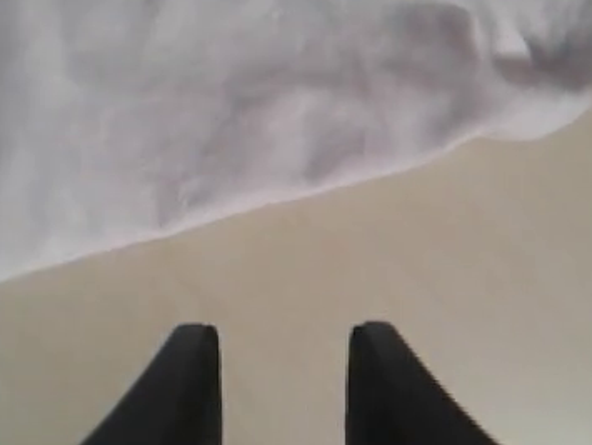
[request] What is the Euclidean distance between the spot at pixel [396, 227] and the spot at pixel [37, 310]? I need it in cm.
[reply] 12.1 centimeters
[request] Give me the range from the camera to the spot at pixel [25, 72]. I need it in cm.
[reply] The spot at pixel [25, 72] sits about 23.4 centimeters away.
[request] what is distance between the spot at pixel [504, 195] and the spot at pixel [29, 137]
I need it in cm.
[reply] Somewhere around 16.7 centimeters.
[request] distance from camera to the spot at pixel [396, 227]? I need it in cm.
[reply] 28.7 centimeters, roughly.
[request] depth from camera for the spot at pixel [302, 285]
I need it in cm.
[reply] About 27.8 centimeters from the camera.
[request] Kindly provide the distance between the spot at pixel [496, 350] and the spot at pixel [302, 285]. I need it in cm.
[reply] It comes to 8.3 centimeters.
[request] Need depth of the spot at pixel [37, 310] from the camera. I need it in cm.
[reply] Approximately 24.9 centimeters.
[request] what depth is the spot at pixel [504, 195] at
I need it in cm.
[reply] About 30.1 centimeters.
